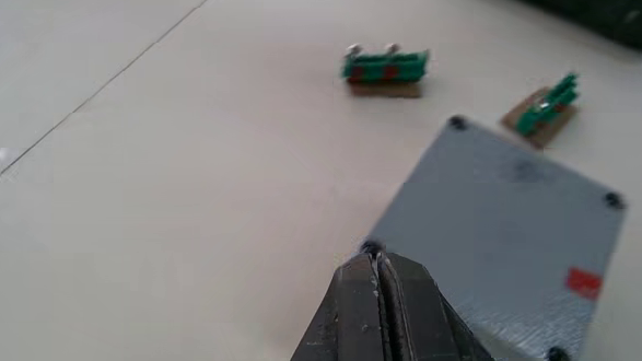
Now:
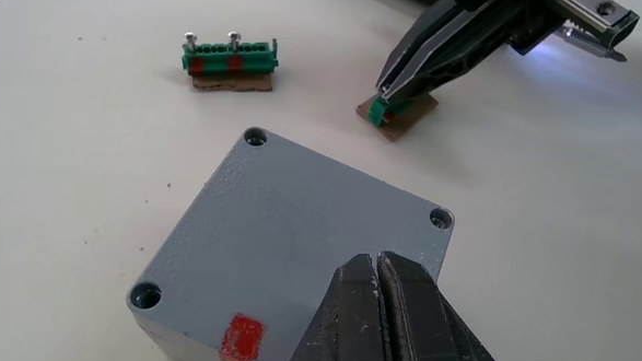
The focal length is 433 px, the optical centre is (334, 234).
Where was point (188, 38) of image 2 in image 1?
[353, 49]
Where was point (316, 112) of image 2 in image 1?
hidden
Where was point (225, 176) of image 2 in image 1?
[427, 168]
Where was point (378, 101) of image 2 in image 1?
[530, 111]
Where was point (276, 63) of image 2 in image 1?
[423, 73]
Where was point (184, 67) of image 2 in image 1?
[344, 75]
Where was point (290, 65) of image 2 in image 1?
[437, 74]
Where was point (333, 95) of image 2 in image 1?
[477, 102]
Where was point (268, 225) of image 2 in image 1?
[470, 212]
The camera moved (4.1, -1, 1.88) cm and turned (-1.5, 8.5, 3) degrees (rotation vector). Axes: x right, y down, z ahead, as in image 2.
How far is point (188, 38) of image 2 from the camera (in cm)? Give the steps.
Match in image 1: (353, 49)
Lens distortion: small
Corrected for the turn = (353, 49) rotated by (1.5, -8.5, -3) degrees = (278, 35)
Disparity in x = 278 - 188 = 90 px
Pixels from centre = 278 - 334 = -56 px
Depth = (focal length * move right - pixels from centre * move ahead) / disparity = (433 * 4.1 - (-56) * 1.88) / 90 = (1775.3 - (-105.28)) / 90 = 1880.58 / 90 = 20.9 cm
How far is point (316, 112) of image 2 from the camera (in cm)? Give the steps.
Match in image 1: hidden, so can't triangulate
Estimated depth ~ 22.4 cm
